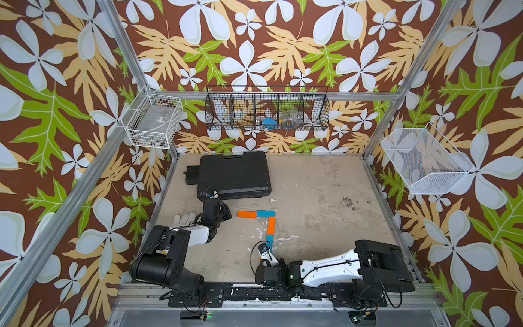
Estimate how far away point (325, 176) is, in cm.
113.2
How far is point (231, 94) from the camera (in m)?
0.928
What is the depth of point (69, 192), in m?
0.562
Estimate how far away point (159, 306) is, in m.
0.743
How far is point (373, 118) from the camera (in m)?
1.077
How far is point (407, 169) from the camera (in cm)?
92.9
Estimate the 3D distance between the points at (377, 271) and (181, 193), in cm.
93.3
